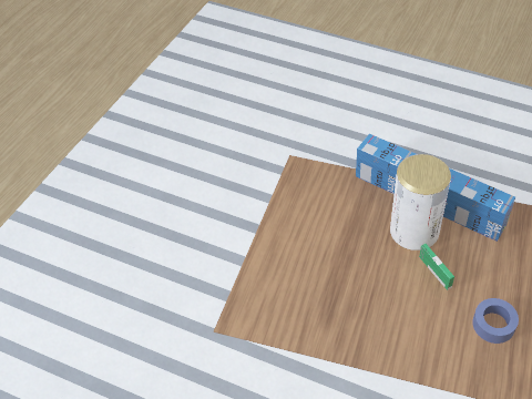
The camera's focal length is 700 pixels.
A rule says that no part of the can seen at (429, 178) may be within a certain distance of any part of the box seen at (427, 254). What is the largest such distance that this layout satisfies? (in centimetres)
0.5
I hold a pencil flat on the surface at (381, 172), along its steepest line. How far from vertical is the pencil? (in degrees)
0
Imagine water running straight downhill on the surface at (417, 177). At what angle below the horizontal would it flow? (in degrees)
0
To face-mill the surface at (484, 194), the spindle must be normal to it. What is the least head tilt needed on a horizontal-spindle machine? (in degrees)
90
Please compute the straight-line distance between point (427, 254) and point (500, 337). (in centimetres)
13.8
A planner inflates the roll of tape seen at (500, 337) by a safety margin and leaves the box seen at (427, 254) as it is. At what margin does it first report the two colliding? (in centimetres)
4.4
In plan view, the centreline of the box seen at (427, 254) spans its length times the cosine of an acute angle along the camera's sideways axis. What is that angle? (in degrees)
62
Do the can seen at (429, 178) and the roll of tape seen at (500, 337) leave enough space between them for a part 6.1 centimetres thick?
yes
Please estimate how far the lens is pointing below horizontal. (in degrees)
50
